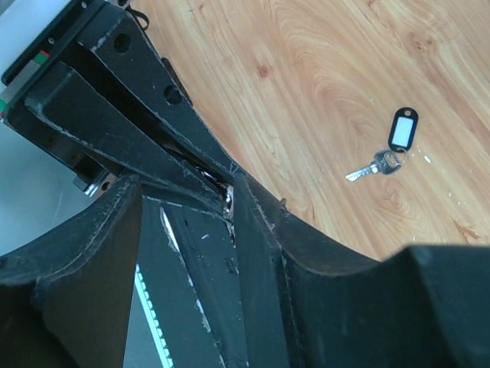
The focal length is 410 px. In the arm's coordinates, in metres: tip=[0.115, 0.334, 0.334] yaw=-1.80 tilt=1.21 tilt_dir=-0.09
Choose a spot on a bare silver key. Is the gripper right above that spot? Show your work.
Bare silver key: pixel (385, 165)
Spot straight below the gripper: (203, 198)
Offset right in the image ~ 0.100 m
Offset up in the image ~ 0.068 m
Image right, in the arm's axes = (cos(yaw), sin(yaw)) = (cos(-1.80), sin(-1.80)) = (-0.227, -0.974)
Image up, in the arm's axes = (-sin(yaw), cos(yaw)) = (0.974, -0.227)
Move = offset right * image right + offset up * image up = 0.100 * (-0.227, -0.974) + 0.068 * (0.974, -0.227) = (0.044, -0.113) m
New position = tip + move = (0.115, 0.334) + (0.044, -0.113) = (0.159, 0.221) m
Distance to move = sqrt(0.044**2 + (-0.113)**2) = 0.121 m
Lined up (within 0.02 m)? 0.121 >= 0.02, so no
